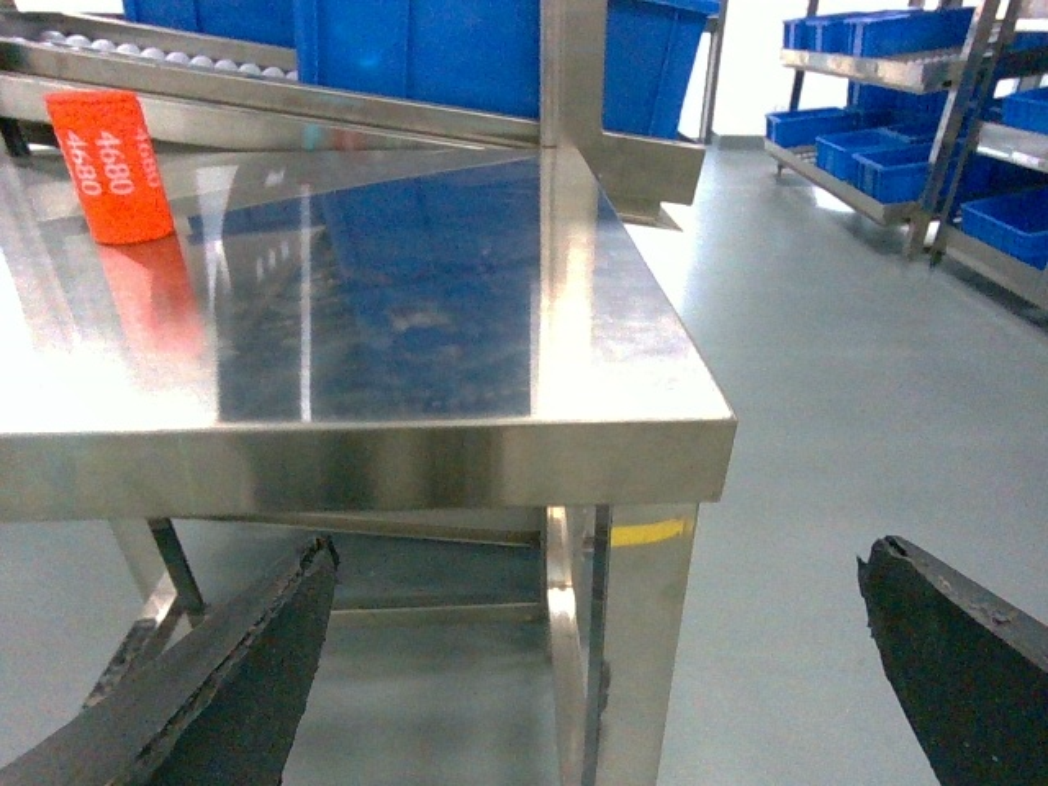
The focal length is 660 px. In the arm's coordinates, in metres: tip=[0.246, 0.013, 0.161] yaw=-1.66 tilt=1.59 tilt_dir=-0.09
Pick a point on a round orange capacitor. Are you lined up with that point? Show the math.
Round orange capacitor: at (100, 123)
Spot straight below the gripper: (578, 762)
Error right in the image: about -0.263 m
Error up in the image: about 0.327 m
Image right, in the arm's axes = (cos(yaw), sin(yaw)) = (cos(-1.66), sin(-1.66)) = (-0.089, -0.996)
Image up, in the arm's axes = (-sin(yaw), cos(yaw)) = (0.996, -0.089)
Move = error right * image right + error up * image up = -0.263 * (-0.089, -0.996) + 0.327 * (0.996, -0.089) = (0.349, 0.233) m
Target = tip + move = (0.246, 0.013) + (0.349, 0.233) = (0.595, 0.246) m
Distance to move = sqrt(0.349^2 + 0.233^2) = 0.420 m
Lined up (within 0.02 m)? 0.420 >= 0.02, so no
